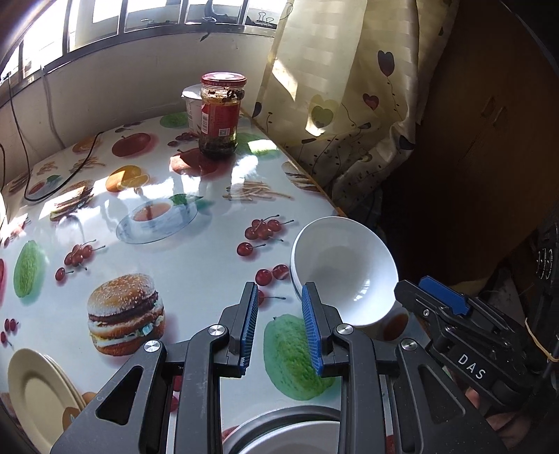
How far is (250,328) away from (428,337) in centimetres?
27.2

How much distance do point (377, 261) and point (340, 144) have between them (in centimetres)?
35.8

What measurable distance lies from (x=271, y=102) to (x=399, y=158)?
33.8 cm

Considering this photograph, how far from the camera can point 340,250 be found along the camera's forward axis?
21.4 centimetres

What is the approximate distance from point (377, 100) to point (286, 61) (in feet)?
0.850

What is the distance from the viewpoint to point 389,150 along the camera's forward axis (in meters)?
0.446

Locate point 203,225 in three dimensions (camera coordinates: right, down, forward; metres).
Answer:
(-0.089, -0.011, 0.246)

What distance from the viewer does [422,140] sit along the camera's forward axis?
2.125 ft

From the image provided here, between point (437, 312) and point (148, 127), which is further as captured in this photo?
point (148, 127)

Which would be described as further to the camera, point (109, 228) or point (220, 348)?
point (109, 228)

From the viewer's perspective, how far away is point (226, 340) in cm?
7.3

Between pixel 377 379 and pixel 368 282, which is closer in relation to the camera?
pixel 377 379

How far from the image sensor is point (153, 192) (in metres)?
0.258

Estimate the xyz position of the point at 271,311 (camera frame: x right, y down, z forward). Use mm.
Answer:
(-6, 77, 205)

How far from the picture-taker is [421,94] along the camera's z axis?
0.539 m

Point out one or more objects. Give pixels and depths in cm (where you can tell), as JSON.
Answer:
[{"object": "white tub", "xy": [192, 108], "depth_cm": 30.6}, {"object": "red-lidded glass jar", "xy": [220, 119]}, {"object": "curtain", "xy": [349, 87]}, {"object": "black cable", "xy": [81, 165]}, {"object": "grey-rimmed dish", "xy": [287, 433]}]

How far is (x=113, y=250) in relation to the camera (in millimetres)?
196

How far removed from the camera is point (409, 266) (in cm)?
85.1
